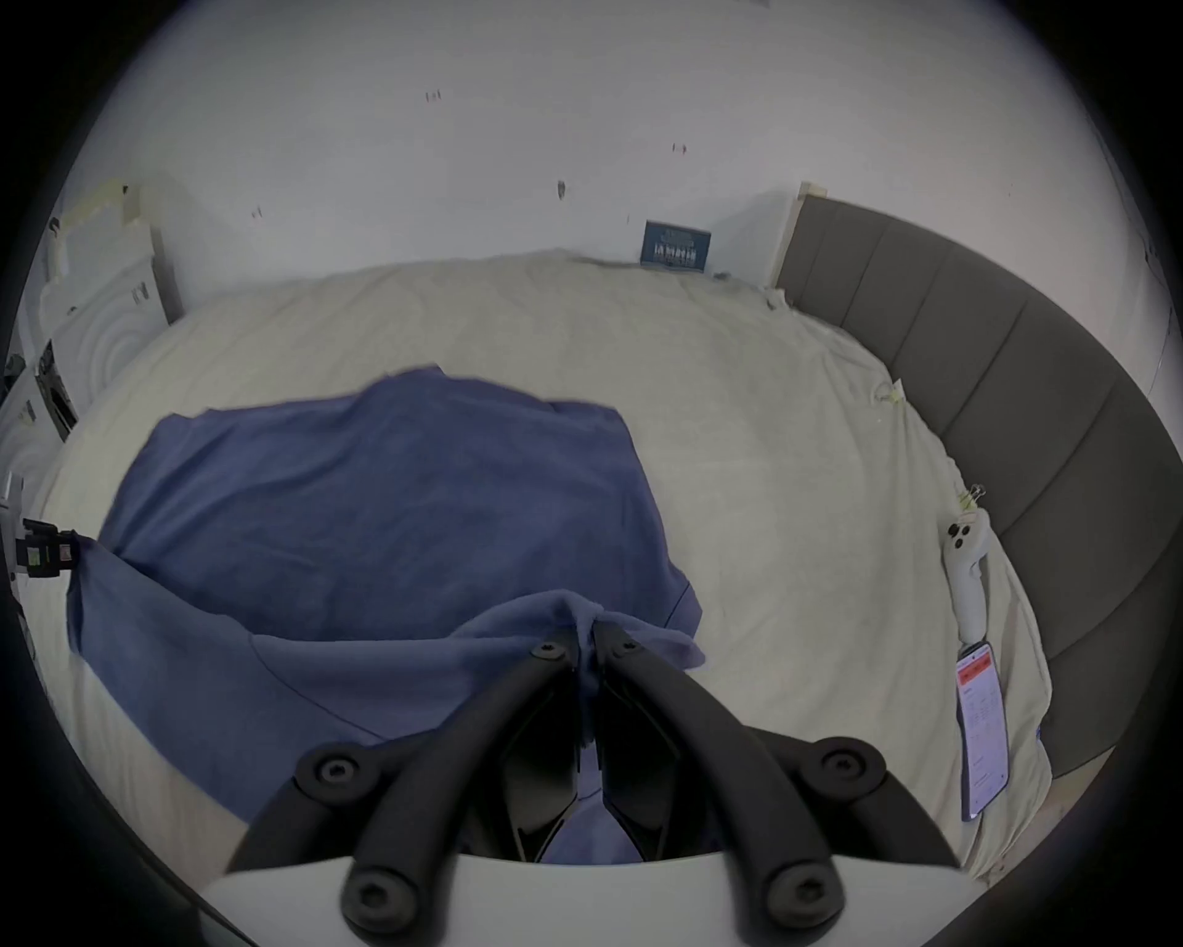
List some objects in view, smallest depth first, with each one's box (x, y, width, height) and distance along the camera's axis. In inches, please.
- beige bed sheet: [20, 255, 1031, 633], 9.8 in
- dark blue box: [640, 221, 70, 51], 30.7 in

